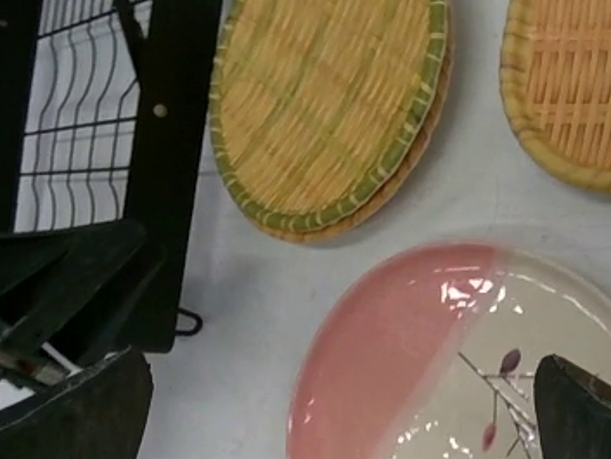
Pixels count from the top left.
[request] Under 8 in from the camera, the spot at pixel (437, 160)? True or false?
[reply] false
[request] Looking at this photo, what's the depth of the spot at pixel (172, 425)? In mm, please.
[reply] The spot at pixel (172, 425) sits about 476 mm away.
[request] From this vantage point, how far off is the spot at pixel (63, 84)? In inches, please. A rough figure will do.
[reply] 24 in.
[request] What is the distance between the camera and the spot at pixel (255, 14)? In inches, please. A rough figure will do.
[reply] The camera is 17 in from the spot at pixel (255, 14).
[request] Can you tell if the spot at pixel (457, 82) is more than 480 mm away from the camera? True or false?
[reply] false
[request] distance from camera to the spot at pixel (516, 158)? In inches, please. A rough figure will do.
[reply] That's 12 in.
